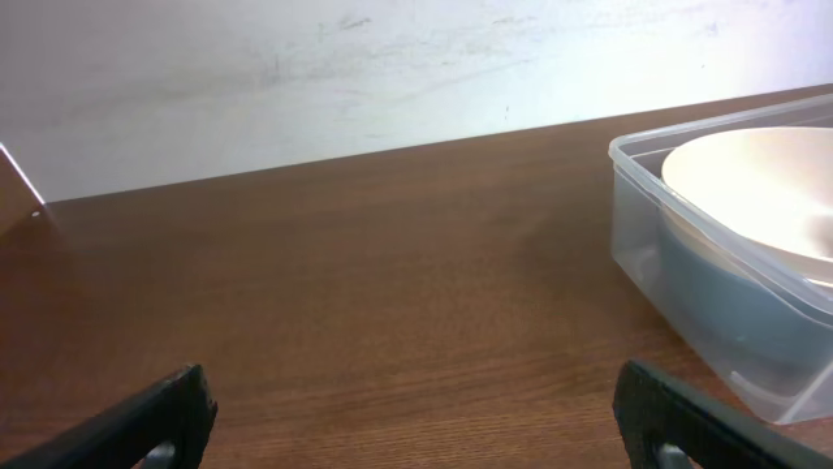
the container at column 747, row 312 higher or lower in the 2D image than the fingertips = Higher.
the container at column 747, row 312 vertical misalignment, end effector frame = Down: 6 cm.
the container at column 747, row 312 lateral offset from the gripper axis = Right: 17 cm.
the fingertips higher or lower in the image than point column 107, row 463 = Higher.
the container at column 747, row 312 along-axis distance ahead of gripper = 11 cm.
